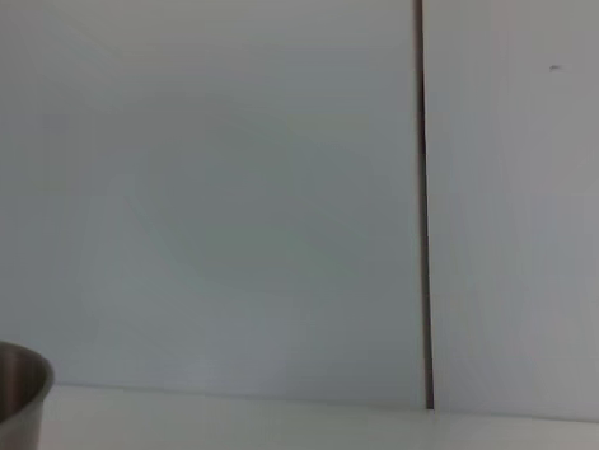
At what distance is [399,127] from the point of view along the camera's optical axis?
47.8 centimetres

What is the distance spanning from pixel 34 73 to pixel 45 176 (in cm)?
7.5

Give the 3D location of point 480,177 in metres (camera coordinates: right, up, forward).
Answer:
(0.109, 0.029, 0.467)

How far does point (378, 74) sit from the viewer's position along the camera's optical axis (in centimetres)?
47.8

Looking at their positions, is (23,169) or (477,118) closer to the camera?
(477,118)

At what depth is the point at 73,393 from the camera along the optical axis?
58.5cm

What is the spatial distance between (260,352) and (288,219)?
0.098 metres

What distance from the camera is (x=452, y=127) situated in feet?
1.537

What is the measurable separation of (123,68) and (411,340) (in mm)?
270

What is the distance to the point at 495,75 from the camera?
456 millimetres

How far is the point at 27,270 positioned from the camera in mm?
599

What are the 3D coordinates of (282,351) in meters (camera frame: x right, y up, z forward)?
(-0.011, -0.087, 0.527)

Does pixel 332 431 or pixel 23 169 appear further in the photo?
pixel 23 169

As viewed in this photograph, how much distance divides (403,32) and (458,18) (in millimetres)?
32

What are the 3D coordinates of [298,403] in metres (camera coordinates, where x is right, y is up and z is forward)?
(-0.001, -0.124, 0.527)

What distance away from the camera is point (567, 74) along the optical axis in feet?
1.456

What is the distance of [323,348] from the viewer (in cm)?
51.7

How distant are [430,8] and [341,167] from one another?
10.8 cm

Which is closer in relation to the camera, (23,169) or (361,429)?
(361,429)

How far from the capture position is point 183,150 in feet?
1.745

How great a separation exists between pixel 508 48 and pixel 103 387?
0.378 meters
